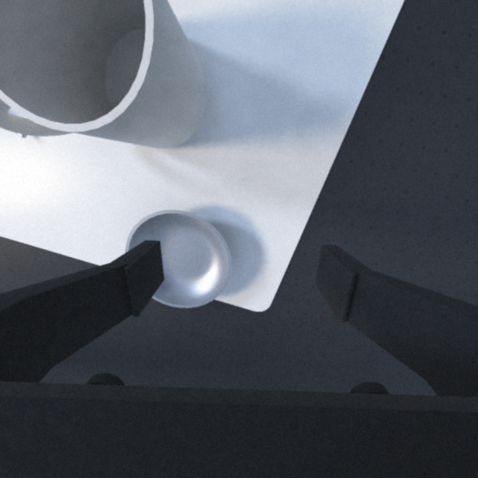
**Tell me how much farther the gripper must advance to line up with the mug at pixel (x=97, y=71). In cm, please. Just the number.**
7.9

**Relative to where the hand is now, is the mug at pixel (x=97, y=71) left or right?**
left

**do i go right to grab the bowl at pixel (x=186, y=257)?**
no

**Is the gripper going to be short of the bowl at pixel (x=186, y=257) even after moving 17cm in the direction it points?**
no

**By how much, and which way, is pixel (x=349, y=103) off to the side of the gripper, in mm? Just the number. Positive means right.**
81

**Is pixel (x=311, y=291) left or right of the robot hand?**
right

